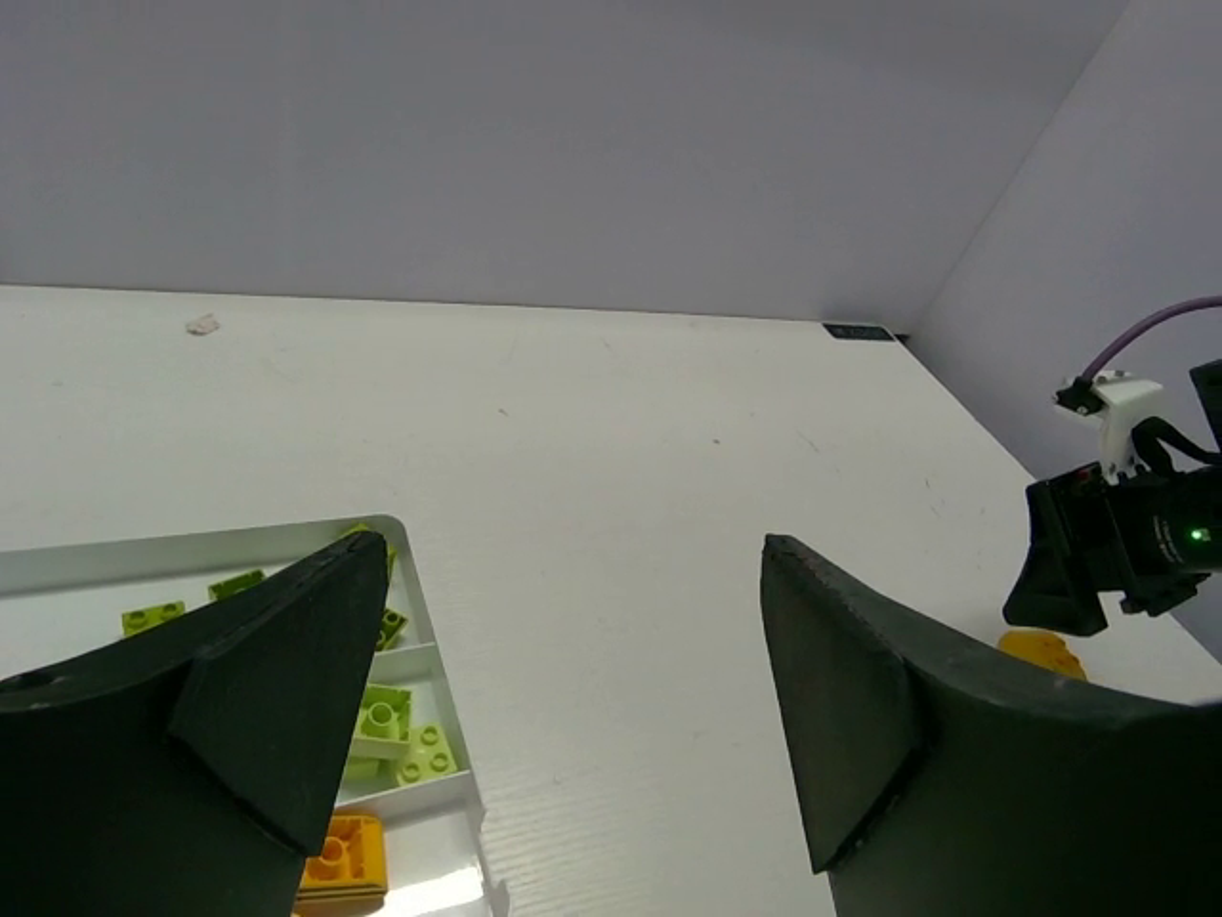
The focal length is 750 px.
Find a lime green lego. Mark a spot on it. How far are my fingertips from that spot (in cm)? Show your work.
Where the fingertips would meet: at (569, 550), depth ≈ 14.9 cm
Lime green lego: at (430, 759), depth ≈ 40.4 cm
Forward = object depth − fingertip depth = 40.4 − 14.9 = 25.5 cm
Right of the fingertips ≈ -8.5 cm
Down from the fingertips ≈ 14.2 cm
Distance = √(forward² + right² + down²) = √(25.5² + (-8.5)² + 14.2²) = 30.4 cm
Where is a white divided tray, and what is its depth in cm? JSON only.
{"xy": [65, 597], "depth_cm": 43.5}
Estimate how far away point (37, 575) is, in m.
0.434
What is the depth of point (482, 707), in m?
0.458
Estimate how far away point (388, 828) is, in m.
0.393
